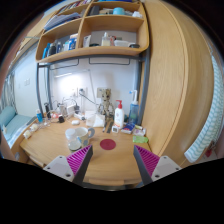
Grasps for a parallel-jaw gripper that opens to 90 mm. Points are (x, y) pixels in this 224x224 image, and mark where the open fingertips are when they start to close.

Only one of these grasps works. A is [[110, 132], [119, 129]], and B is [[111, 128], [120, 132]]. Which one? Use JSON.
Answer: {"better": "B", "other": "blocked"}

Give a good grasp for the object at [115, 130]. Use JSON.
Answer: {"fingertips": [[111, 128], [119, 133]]}

